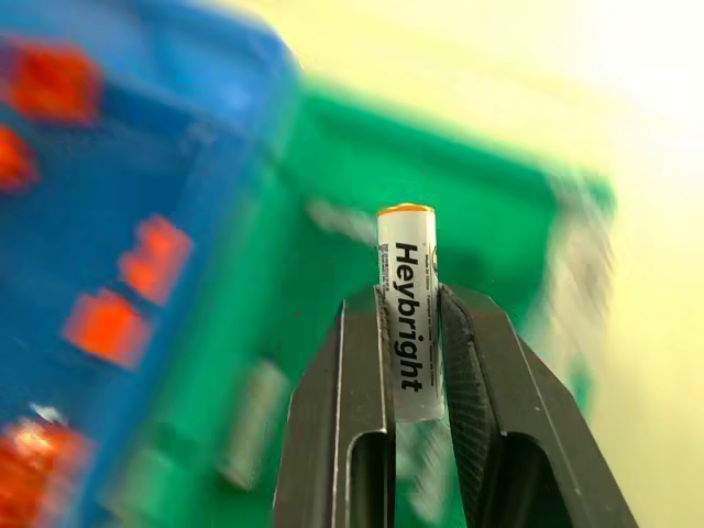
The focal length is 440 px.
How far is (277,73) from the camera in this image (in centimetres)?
17.5

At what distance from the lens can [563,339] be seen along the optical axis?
0.151 metres

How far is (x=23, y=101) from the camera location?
198 mm

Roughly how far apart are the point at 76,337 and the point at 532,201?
197 millimetres

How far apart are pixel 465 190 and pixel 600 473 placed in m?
0.134

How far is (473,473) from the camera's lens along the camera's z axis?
0.065 m

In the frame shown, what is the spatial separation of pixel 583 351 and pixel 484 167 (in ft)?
0.247

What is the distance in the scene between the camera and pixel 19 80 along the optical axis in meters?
0.196

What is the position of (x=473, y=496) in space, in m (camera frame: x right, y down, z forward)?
(0.019, 0.035, 0.065)

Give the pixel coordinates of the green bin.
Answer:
[314,275]

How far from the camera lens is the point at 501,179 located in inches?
6.56

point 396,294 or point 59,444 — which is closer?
point 396,294

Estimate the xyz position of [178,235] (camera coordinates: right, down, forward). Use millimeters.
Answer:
(-76, -12, 197)

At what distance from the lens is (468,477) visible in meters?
0.067

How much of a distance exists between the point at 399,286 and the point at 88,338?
5.59 inches

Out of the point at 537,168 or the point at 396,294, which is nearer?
the point at 396,294

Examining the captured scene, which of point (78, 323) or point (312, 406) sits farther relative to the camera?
point (78, 323)

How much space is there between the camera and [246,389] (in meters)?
0.179
